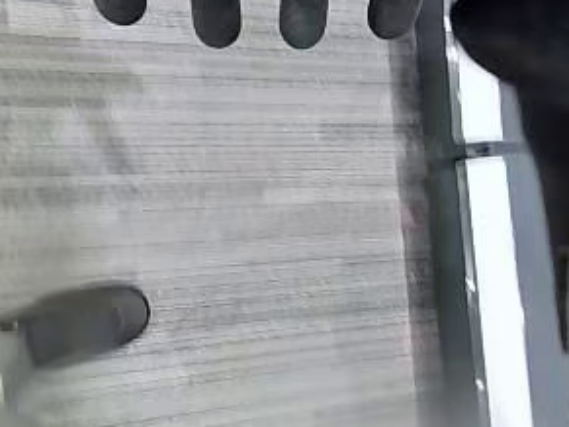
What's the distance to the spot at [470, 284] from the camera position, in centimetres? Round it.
Roughly 59 cm.
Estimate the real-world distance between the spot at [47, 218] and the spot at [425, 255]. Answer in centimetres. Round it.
My estimate is 37 cm.
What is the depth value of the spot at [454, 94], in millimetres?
580 mm, roughly.
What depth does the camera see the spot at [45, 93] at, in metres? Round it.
About 0.54 m.
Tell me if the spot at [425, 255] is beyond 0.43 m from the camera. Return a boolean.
true
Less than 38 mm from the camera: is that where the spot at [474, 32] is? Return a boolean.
false
